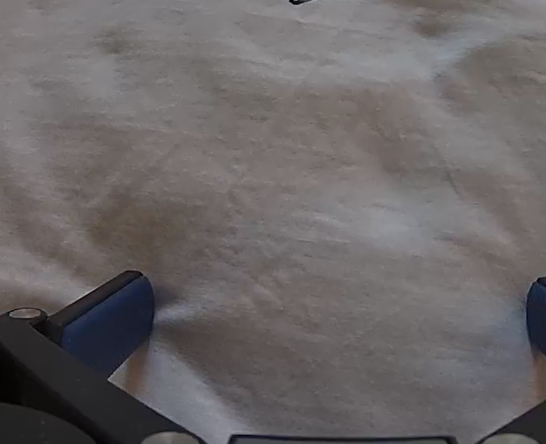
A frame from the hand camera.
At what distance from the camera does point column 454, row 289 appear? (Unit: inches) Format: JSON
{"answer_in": 5.8}
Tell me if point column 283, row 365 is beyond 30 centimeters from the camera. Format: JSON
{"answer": false}
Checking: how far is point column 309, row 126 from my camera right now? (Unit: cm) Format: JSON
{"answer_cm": 16.8}
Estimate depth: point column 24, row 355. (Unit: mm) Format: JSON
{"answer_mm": 80}
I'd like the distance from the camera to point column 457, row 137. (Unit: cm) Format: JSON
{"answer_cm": 16.4}
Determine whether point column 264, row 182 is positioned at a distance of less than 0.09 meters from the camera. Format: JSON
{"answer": false}
